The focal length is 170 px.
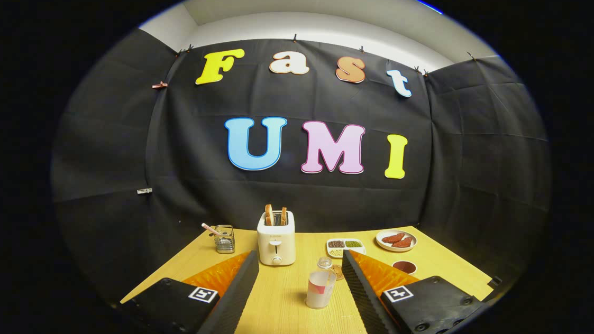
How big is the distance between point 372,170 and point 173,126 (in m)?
1.173

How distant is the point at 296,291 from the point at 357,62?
1.398m

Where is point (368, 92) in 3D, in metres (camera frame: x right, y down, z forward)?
(0.439, -0.550, 0.925)

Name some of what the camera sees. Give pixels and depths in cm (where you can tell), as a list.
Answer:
- round coaster (337,271)
- divided dish (345,245): 61.4 cm
- back wall (300,197): 86.2 cm
- toaster (276,243): 46.0 cm
- bottle (321,287): 26.4 cm
- table (289,323)

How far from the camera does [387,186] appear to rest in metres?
0.929

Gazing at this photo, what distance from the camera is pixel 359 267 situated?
9.9 cm

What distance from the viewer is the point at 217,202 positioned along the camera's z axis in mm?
808

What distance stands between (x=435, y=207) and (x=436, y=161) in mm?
385

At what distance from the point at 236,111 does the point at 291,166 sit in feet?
1.469

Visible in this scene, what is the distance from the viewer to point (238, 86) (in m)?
0.830

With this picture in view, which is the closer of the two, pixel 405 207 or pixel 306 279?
pixel 306 279

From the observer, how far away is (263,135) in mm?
845

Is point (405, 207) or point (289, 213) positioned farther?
point (405, 207)

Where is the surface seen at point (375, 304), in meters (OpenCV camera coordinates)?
(0.040, 0.079, 0.053)

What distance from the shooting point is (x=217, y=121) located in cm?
81.7

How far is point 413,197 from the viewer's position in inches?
37.88

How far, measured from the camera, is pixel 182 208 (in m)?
0.778

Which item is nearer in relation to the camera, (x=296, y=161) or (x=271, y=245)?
(x=271, y=245)
